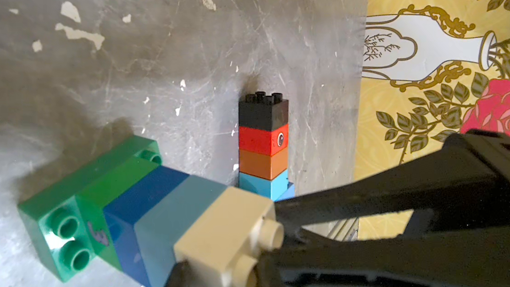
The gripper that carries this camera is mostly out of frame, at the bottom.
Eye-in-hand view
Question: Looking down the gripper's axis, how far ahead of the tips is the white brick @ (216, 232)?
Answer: 0.4 inches.

